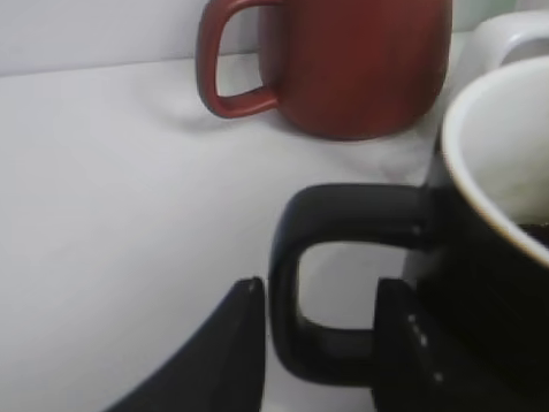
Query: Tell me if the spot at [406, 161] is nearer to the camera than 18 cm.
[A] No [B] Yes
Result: [A]
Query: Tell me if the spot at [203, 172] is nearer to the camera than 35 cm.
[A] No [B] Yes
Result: [B]
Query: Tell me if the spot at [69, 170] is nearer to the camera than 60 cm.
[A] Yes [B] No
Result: [A]
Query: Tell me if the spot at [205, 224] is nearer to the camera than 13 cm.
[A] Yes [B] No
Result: [B]
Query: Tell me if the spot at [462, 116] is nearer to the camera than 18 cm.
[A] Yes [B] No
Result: [A]
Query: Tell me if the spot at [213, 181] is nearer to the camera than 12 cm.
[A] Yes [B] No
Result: [B]
